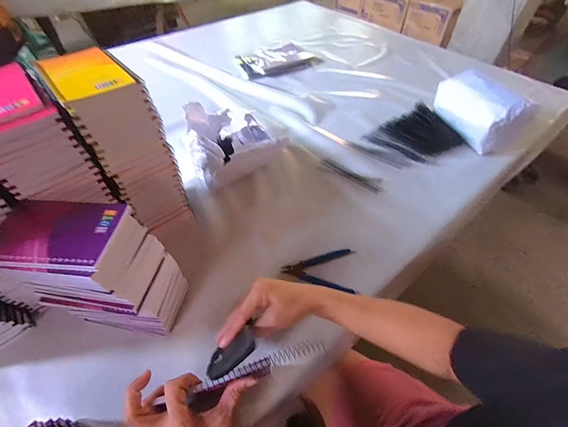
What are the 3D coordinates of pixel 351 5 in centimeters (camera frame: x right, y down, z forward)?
(50.6, -156.5, 211.6)

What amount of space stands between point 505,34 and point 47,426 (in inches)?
74.83

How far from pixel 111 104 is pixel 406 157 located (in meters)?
0.588

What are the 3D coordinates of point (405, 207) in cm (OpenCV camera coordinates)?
(25.6, -1.3, 59.0)

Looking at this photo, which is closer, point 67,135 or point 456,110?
point 67,135

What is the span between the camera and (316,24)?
1.285m

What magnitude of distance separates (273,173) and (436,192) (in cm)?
35.2

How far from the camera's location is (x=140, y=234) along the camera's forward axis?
0.335 meters

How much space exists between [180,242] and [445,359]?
16.96 inches

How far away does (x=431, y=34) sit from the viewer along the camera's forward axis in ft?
5.266

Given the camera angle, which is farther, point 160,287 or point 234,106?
point 234,106

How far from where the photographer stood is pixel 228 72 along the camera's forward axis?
926 mm

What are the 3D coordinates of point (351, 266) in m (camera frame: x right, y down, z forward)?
(0.117, 0.093, 0.488)

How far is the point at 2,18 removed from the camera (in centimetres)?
134.2

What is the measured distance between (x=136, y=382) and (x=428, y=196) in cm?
59.6

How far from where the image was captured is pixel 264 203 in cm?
56.0

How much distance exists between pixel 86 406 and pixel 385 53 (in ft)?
3.948

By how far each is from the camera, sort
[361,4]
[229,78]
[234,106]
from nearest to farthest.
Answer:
[234,106], [229,78], [361,4]

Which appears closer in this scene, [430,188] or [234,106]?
[430,188]

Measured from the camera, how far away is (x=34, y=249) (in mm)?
287

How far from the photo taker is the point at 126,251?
1.038 feet

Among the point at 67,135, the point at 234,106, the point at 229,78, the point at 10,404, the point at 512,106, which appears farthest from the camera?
the point at 229,78

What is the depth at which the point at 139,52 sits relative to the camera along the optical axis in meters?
0.992
